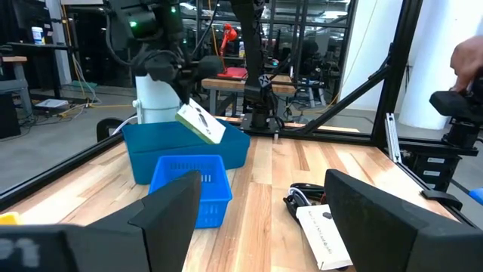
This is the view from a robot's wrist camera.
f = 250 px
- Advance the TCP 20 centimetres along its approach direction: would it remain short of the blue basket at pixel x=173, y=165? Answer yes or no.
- Yes
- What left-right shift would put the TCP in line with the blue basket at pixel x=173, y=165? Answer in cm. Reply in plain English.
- The off-center distance of the blue basket at pixel x=173, y=165 from the gripper centerline is 14.0 centimetres left.
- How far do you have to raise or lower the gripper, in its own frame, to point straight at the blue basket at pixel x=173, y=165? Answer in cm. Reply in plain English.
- In the gripper's own frame, the vertical correction needed to align with the blue basket at pixel x=173, y=165 is 14.7 centimetres down.
